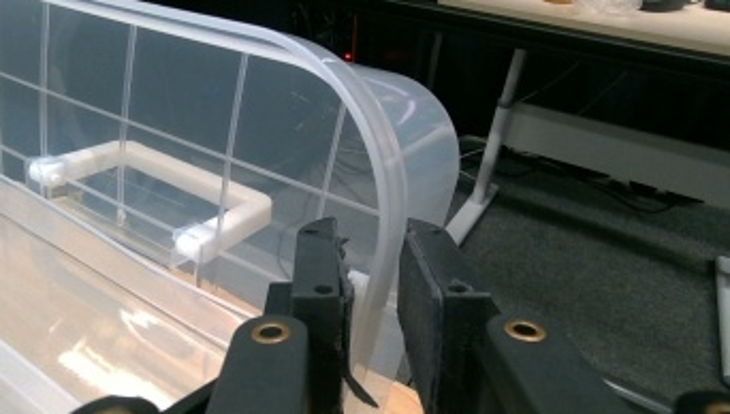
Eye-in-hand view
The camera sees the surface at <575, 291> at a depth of one hundred thirty-four centimetres.
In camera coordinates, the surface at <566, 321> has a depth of one hundred twenty-five centimetres.
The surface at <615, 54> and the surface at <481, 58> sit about ninety-nine centimetres from each other.
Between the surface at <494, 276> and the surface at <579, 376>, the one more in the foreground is the surface at <579, 376>.
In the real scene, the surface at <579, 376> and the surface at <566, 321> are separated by one hundred thirty-two centimetres, point to point.
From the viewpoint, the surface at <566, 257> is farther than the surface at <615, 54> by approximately seventy centimetres.
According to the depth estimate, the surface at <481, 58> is one hundred seventy centimetres from the camera.
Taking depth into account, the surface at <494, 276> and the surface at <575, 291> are twenty-two centimetres apart.
